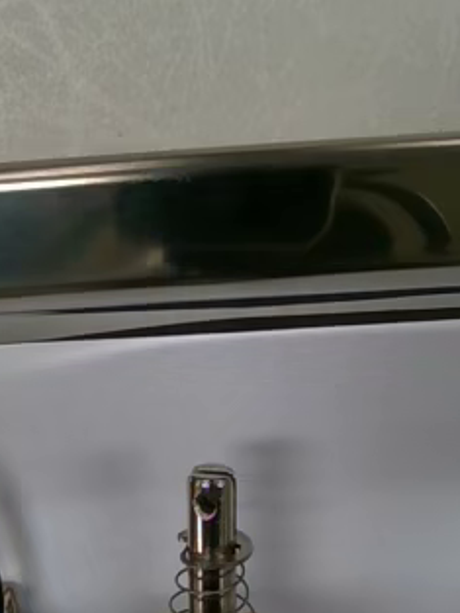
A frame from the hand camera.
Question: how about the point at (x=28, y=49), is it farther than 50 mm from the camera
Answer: yep

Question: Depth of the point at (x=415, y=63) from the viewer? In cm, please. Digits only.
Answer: 9.9

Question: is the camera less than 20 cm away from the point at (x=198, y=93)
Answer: yep

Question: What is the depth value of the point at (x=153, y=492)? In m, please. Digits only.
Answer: 0.108

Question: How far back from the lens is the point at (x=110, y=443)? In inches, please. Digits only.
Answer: 4.2

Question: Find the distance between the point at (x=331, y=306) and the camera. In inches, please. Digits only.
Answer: 4.0

